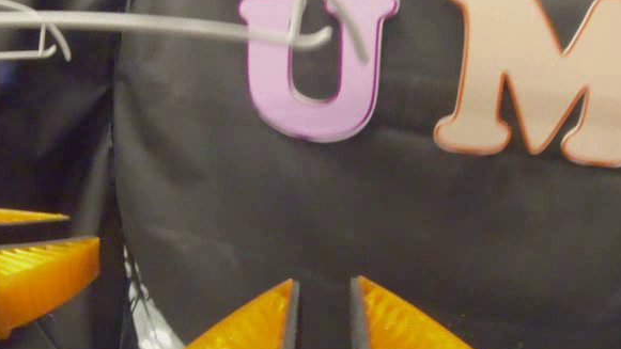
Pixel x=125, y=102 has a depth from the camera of 27.4 inches.
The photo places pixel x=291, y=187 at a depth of 23.7 inches.
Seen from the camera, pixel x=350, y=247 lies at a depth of 22.8 inches.
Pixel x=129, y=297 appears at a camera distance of 30.7 inches.
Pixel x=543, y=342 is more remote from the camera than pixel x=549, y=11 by 5.4 inches.
